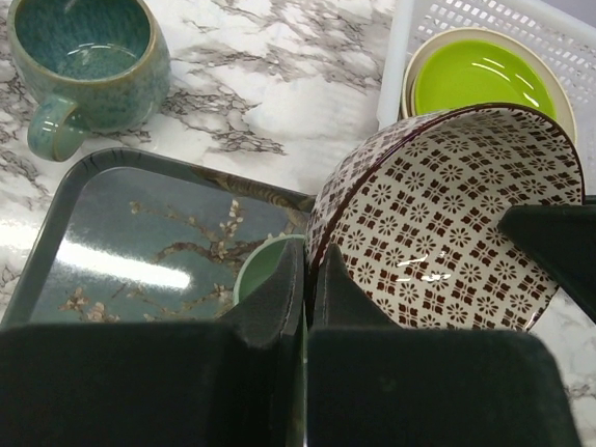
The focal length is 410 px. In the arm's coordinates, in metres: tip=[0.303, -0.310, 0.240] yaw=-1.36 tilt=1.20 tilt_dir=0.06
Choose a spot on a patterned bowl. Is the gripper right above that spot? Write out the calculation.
Patterned bowl: at (411, 207)
Going straight down, the gripper lands at: (237, 296)
Offset right in the picture ≈ 0.050 m
Offset up in the picture ≈ 0.026 m
Picture right, in the arm's axes = (cos(yaw), sin(yaw)) = (cos(-1.36), sin(-1.36)) = (0.209, -0.978)
Picture up, in the arm's axes = (-sin(yaw), cos(yaw)) = (0.978, 0.209)
Move = offset right × picture right + offset up × picture up = 0.050 × (0.209, -0.978) + 0.026 × (0.978, 0.209) = (0.036, -0.043) m
Goal = tip + move = (0.303, -0.310) + (0.036, -0.043) = (0.339, -0.353) m
Distance to move = √(0.036² + (-0.043)²) = 0.056 m
Lined up (within 0.02 m)? 0.056 ≥ 0.02, so no
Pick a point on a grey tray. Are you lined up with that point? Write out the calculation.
Grey tray: at (146, 239)
Going straight down, the gripper lands at: (237, 296)
Offset right in the picture ≈ -0.076 m
Offset up in the picture ≈ 0.044 m
Picture right, in the arm's axes = (cos(yaw), sin(yaw)) = (cos(-1.36), sin(-1.36)) = (0.209, -0.978)
Picture up, in the arm's axes = (-sin(yaw), cos(yaw)) = (0.978, 0.209)
Move = offset right × picture right + offset up × picture up = -0.076 × (0.209, -0.978) + 0.044 × (0.978, 0.209) = (0.027, 0.084) m
Goal = tip + move = (0.303, -0.310) + (0.027, 0.084) = (0.330, -0.226) m
Distance to move = √(0.027² + 0.084²) = 0.088 m
Lined up (within 0.02 m)? 0.088 ≥ 0.02, so no
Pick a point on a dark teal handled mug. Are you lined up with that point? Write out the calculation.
Dark teal handled mug: at (86, 39)
Going straight down, the gripper lands at: (237, 296)
Offset right in the picture ≈ -0.144 m
Offset up in the picture ≈ 0.210 m
Picture right, in the arm's axes = (cos(yaw), sin(yaw)) = (cos(-1.36), sin(-1.36)) = (0.209, -0.978)
Picture up, in the arm's axes = (-sin(yaw), cos(yaw)) = (0.978, 0.209)
Move = offset right × picture right + offset up × picture up = -0.144 × (0.209, -0.978) + 0.210 × (0.978, 0.209) = (0.175, 0.185) m
Goal = tip + move = (0.303, -0.310) + (0.175, 0.185) = (0.478, -0.125) m
Distance to move = √(0.175² + 0.185²) = 0.255 m
Lined up (within 0.02 m)? 0.255 ≥ 0.02, so no
